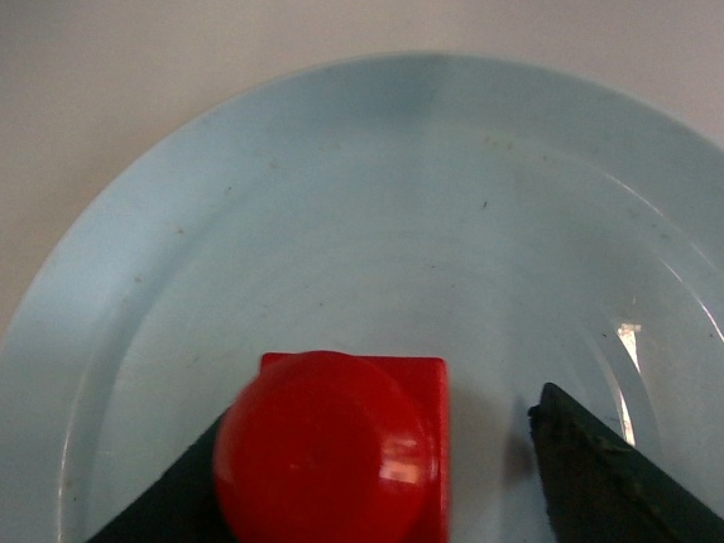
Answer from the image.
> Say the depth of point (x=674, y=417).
Point (x=674, y=417) sits about 10.3 cm away.
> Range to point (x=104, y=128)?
Its depth is about 16.6 cm.
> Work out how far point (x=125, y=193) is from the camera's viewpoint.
I'd say 12.8 cm.
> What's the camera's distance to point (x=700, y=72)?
Point (x=700, y=72) sits about 13.5 cm away.
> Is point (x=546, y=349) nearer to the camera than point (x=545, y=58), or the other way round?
Point (x=546, y=349) sits closer.
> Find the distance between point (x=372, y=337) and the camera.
About 12.0 cm from the camera.
